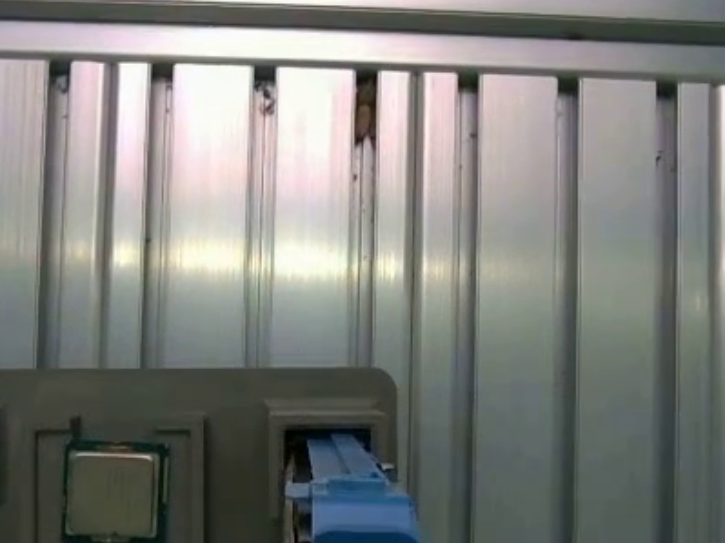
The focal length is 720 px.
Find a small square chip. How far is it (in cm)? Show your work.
Pixel: (115, 480)
Opposite edges: (63, 492), (163, 495)
Size in pixels = sqrt((163 - 63)^2 + (495 - 492)^2) = 100 px
True size ≈ 3.5 cm
Depth = focal length * true size / size in pixels = 720 * 3.5 / 100 = 25.2 cm
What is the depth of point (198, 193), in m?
0.28
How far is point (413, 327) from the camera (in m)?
0.28
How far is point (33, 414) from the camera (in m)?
0.26
